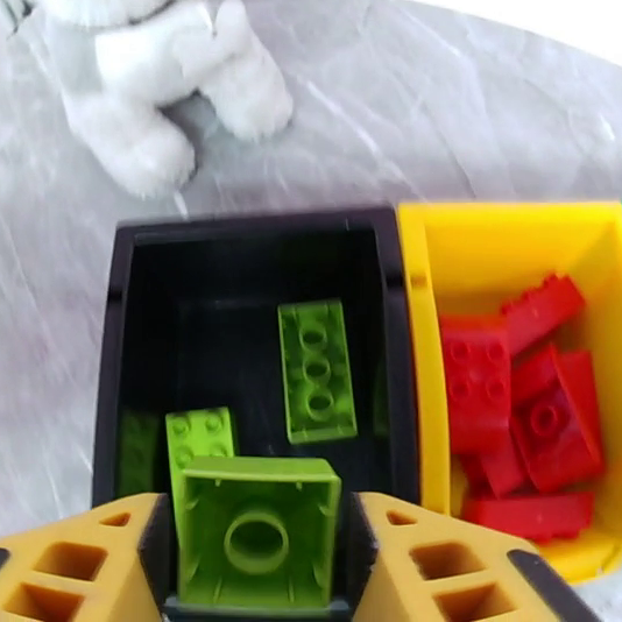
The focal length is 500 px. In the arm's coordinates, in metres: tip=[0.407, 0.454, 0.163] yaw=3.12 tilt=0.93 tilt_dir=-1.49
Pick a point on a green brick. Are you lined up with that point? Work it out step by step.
Green brick: at (262, 515)
Spot straight below the gripper: (264, 515)
Offset right in the image ≈ 0.000 m
Offset up in the image ≈ 0.000 m
Image right, in the arm's axes = (cos(yaw), sin(yaw)) = (cos(3.12), sin(3.12)) = (-1.000, 0.022)
Image up, in the arm's axes = (-sin(yaw), cos(yaw)) = (-0.022, -1.000)
Move = offset right × image right + offset up × image up = 0.000 × (-1.000, 0.022) + 0.000 × (-0.022, -1.000) = (0.000, 0.000) m
New position = tip + move = (0.407, 0.454) + (0.000, 0.000) = (0.407, 0.454) m
Distance to move = √(0.000² + 0.000²) = 0.000 m
Lined up (within 0.02 m)? 0.000 < 0.02, so yes
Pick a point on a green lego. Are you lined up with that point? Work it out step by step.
Green lego: at (313, 345)
Spot straight below the gripper: (264, 515)
Offset right in the image ≈ 0.010 m
Offset up in the image ≈ 0.074 m
Image right, in the arm's axes = (cos(yaw), sin(yaw)) = (cos(3.12), sin(3.12)) = (-1.000, 0.022)
Image up, in the arm's axes = (-sin(yaw), cos(yaw)) = (-0.022, -1.000)
Move = offset right × image right + offset up × image up = 0.010 × (-1.000, 0.022) + 0.074 × (-0.022, -1.000) = (-0.012, -0.074) m
New position = tip + move = (0.407, 0.454) + (-0.012, -0.074) = (0.395, 0.380) m
Distance to move = √((-0.012)² + (-0.074)²) = 0.075 m
Lined up (within 0.02 m)? 0.075 ≥ 0.02, so no
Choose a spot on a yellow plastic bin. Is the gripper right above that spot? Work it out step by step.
Yellow plastic bin: at (472, 256)
Spot straight below the gripper: (264, 515)
Offset right in the image ≈ 0.087 m
Offset up in the image ≈ 0.102 m
Image right, in the arm's axes = (cos(yaw), sin(yaw)) = (cos(3.12), sin(3.12)) = (-1.000, 0.022)
Image up, in the arm's axes = (-sin(yaw), cos(yaw)) = (-0.022, -1.000)
Move = offset right × image right + offset up × image up = 0.087 × (-1.000, 0.022) + 0.102 × (-0.022, -1.000) = (-0.089, -0.100) m
New position = tip + move = (0.407, 0.454) + (-0.089, -0.100) = (0.318, 0.354) m
Distance to move = √((-0.089)² + (-0.100)²) = 0.134 m
Lined up (within 0.02 m)? 0.134 ≥ 0.02, so no
